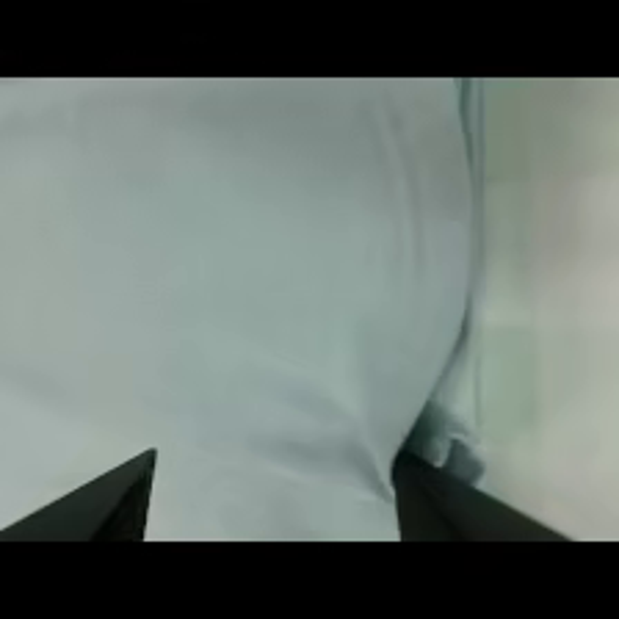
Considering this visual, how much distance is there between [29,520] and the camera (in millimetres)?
141

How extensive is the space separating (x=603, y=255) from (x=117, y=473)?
0.461 feet

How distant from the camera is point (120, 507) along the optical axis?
0.524 ft

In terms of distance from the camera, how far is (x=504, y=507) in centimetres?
15.0

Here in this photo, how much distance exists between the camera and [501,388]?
197 mm

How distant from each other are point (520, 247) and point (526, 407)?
51 mm

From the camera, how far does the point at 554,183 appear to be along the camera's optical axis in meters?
0.163

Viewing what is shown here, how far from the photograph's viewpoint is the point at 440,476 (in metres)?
0.171

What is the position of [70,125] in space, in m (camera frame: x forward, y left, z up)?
(0.243, 0.076, 0.084)

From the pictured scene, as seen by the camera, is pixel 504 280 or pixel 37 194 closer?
pixel 504 280

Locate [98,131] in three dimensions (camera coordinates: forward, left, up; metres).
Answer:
(0.237, 0.064, 0.080)

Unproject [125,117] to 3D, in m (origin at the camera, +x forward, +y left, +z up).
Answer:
(0.227, 0.051, 0.081)

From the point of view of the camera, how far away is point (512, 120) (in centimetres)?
16.2

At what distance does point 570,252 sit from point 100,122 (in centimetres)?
16.7

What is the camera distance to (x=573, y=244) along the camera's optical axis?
0.167m

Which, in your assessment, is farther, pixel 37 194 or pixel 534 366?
pixel 37 194

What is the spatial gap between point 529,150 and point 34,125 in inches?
7.38

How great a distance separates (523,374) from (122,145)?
6.31 inches

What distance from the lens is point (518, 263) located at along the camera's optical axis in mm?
177

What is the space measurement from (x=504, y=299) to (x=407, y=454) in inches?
2.11
